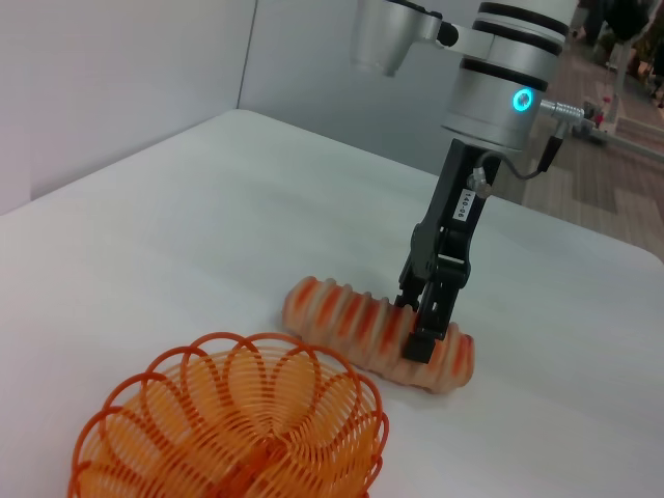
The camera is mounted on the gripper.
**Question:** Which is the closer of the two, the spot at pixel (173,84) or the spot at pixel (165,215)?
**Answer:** The spot at pixel (165,215).

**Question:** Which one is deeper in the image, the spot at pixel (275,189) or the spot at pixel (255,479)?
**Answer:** The spot at pixel (275,189).

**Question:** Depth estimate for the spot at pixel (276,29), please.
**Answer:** ~82.4 cm.

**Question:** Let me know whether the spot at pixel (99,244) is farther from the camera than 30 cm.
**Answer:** Yes.

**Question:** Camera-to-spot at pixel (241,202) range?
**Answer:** ~62.8 cm.

